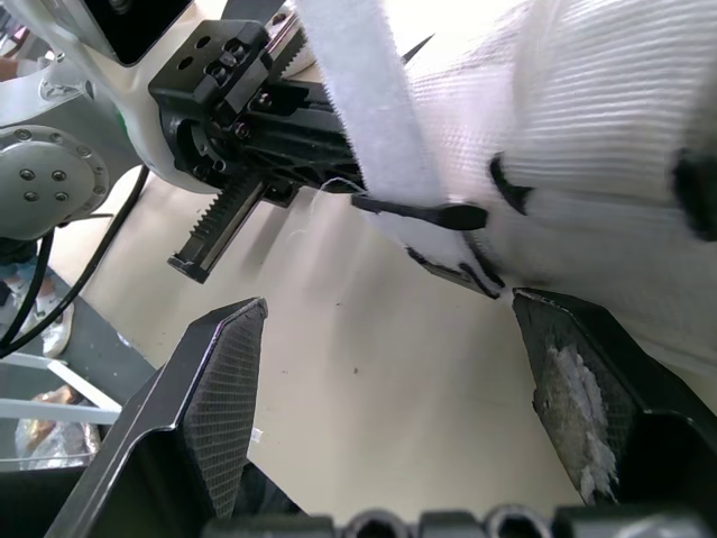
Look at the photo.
From the camera's viewpoint, is the point at (412, 329) closer in than the point at (462, 262)? Answer: No
Need depth of the point at (194, 151) from the camera. Answer: Around 15.2 cm
Is the point at (483, 408) at less than 20 cm from the camera? Answer: Yes
Estimate depth: the point at (64, 33). Answer: Around 12.0 cm
Please tell me the depth of the point at (222, 39) as seen from the camera. Answer: Around 13.4 cm
what depth is the point at (479, 379) at Answer: Around 12.2 cm
